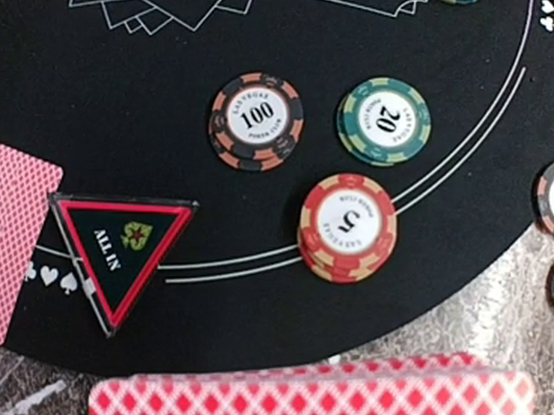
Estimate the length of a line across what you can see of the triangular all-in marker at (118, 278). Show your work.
Physical size ≈ 5.8 cm
Opposite edges: (115, 331), (123, 199)
Size in pixels = √((123 - 115)² + (331 - 199)²) = 132 px
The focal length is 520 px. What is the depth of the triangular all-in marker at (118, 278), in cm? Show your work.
Depth = focal length × physical size / size in pixels = 520 × 5.8 / 132 = 22.8 cm
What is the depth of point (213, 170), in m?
0.22
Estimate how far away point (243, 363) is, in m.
0.22
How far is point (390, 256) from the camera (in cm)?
22.5
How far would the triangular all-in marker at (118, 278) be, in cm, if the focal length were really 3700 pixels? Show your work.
Depth = focal length × physical size / size in pixels = 3700 × 5.8 / 132 = 162.6 cm
